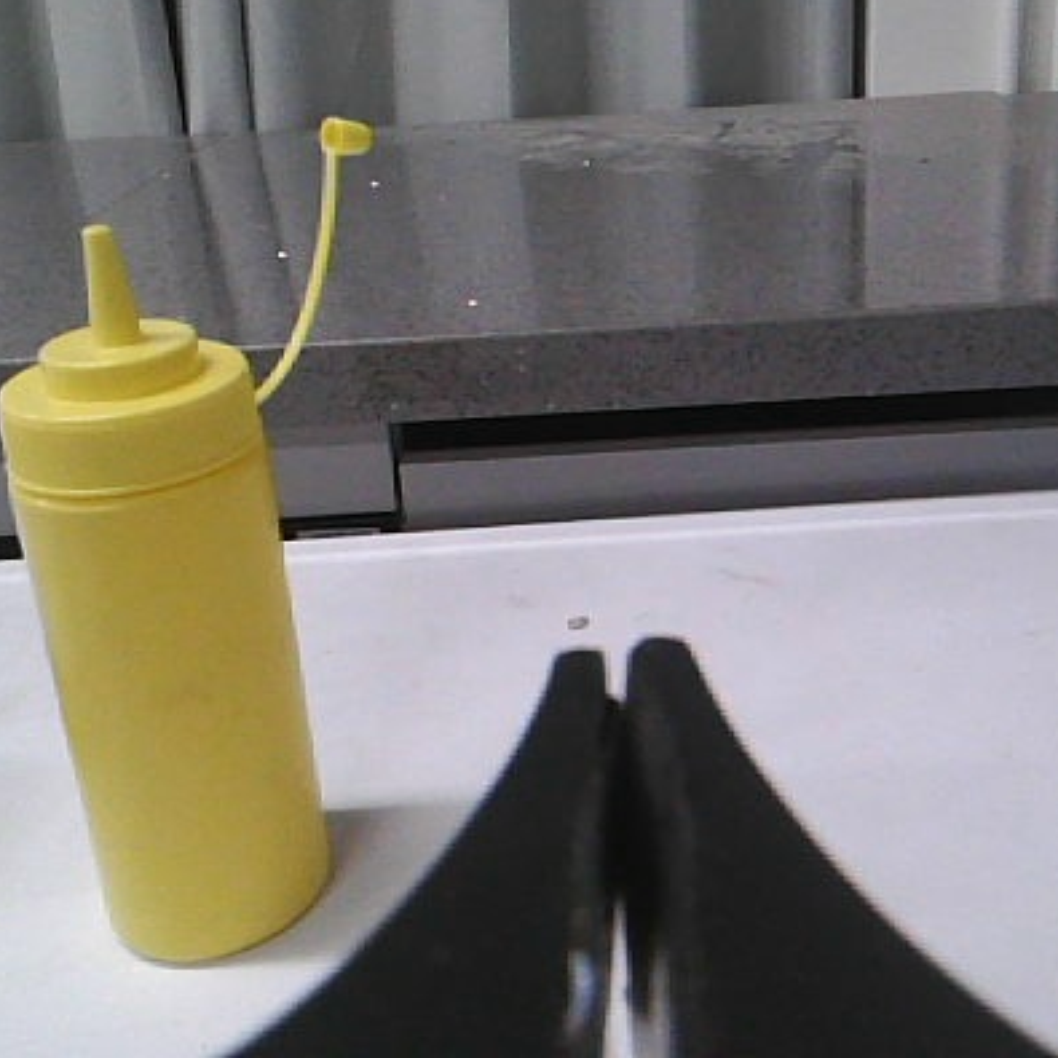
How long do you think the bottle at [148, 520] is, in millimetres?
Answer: 201mm
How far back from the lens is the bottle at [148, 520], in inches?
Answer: 12.6in
